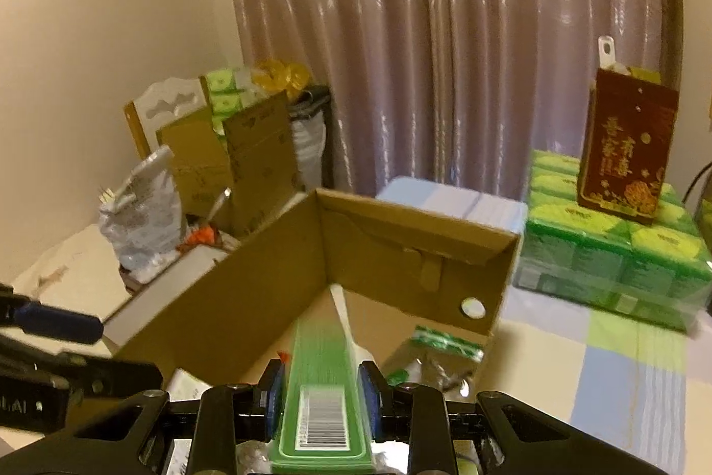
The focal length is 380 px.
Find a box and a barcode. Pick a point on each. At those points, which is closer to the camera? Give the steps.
Box: pixel (405, 267), depth ~ 38.1 cm
Barcode: pixel (323, 419), depth ~ 10.6 cm
Comparison: 10.6 < 38.1
Answer: barcode
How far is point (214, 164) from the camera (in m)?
1.033
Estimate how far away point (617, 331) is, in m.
0.345
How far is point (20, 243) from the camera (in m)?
1.126
